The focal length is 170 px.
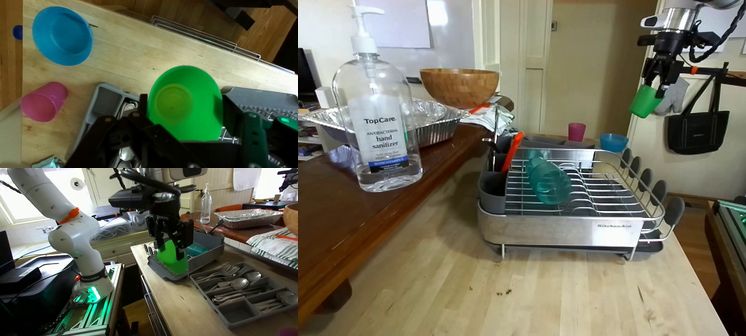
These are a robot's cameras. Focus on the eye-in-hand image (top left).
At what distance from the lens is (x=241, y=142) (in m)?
0.088

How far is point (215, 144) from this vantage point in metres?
0.094

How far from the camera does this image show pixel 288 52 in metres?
1.225

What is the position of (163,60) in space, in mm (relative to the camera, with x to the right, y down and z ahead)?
(32, -57, 416)

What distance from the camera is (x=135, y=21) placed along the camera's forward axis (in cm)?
37.9

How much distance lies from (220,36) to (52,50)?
1.181 m

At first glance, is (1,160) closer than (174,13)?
Yes

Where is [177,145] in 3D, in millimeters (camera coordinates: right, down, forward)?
(13, 30, 84)

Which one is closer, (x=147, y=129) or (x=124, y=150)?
(x=147, y=129)

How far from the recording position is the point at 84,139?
0.095 m

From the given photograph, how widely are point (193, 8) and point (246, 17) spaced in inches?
13.69

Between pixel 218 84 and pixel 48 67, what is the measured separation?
43.1cm

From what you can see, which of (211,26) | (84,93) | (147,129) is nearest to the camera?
(147,129)

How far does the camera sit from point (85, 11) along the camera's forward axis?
1.211 ft

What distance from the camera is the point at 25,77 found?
17.02 inches

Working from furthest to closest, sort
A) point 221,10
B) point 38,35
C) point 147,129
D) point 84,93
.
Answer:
point 221,10, point 84,93, point 38,35, point 147,129

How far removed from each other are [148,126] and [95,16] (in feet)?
1.132

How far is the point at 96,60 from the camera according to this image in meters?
0.416

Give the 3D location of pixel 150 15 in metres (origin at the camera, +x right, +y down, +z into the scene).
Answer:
(0.001, -0.484, 1.195)

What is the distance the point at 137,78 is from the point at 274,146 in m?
0.347

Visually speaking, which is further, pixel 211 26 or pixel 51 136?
pixel 211 26

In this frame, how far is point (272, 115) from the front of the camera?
1.473 feet

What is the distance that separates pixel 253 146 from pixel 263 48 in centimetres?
148.7
